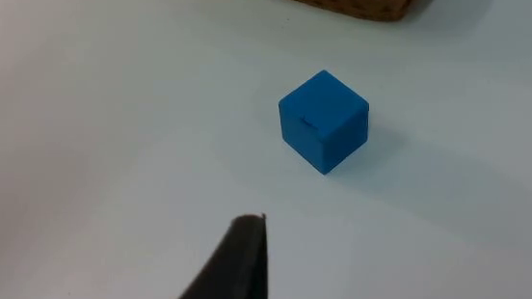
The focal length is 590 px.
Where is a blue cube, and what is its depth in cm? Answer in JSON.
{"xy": [323, 114], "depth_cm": 43.4}
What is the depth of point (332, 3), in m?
0.565
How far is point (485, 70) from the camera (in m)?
0.515
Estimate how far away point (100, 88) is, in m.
0.532
